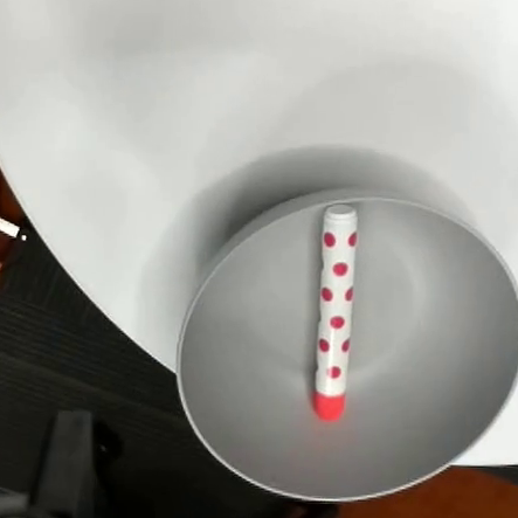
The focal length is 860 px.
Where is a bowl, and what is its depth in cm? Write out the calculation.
Location: (440, 319)
Edges: (205, 277), (492, 420)
Size in pixels = √((492 - 205)² + (420 - 277)²) = 321 px
Physical size ≈ 16.7 cm
Distance = focal length · physical size / size in pixels = 860 · 16.7 / 321 = 44.7 cm
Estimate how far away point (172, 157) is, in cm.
43.4
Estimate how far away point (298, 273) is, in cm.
46.6
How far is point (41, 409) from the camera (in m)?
1.408
